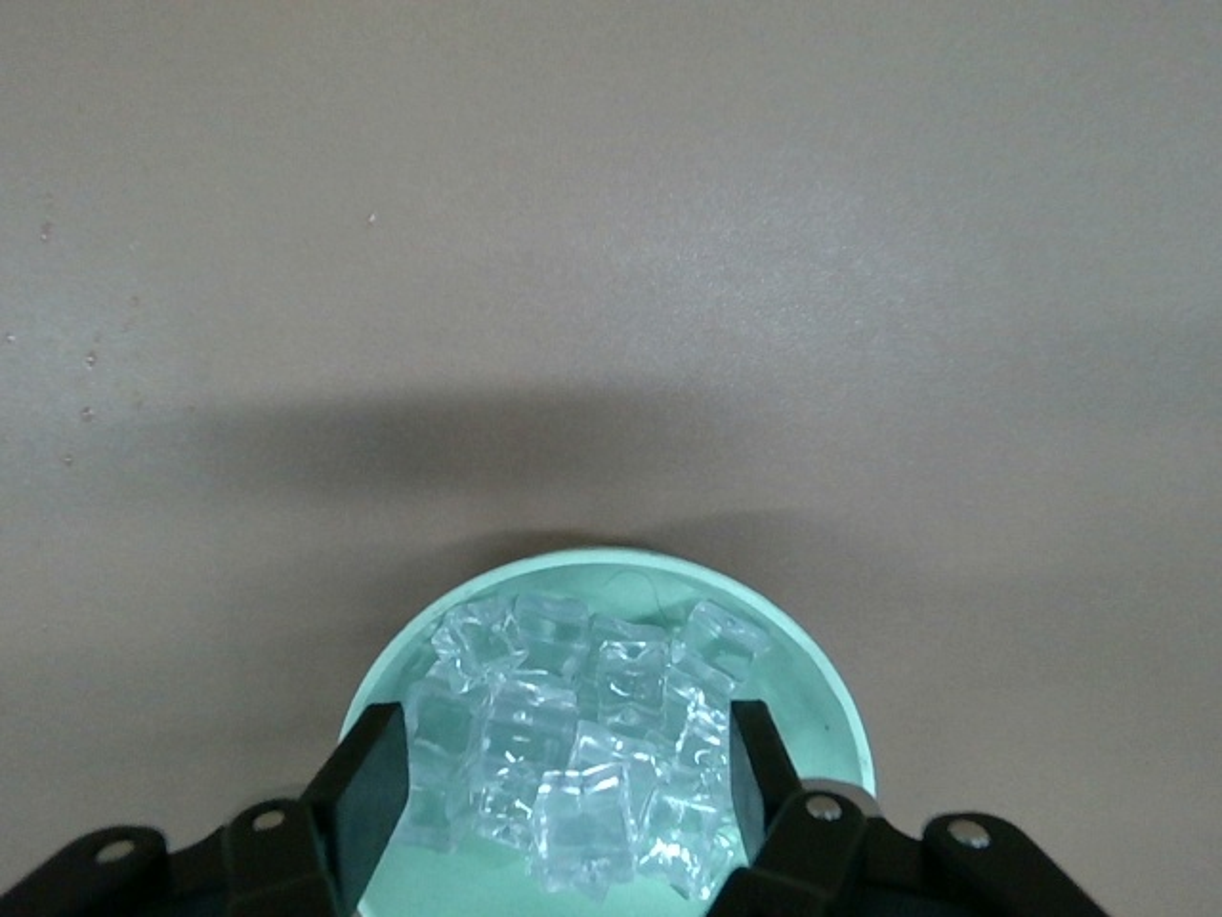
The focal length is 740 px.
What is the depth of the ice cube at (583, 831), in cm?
21.6
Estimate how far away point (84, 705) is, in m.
0.24
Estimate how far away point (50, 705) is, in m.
0.24
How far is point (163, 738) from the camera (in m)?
0.24
